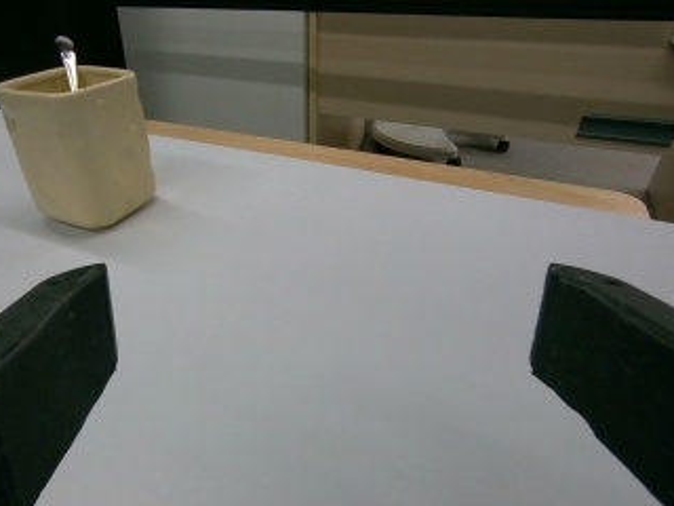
width of the cup (inches): 3.9
the cup depth (from camera) (inches): 12.5
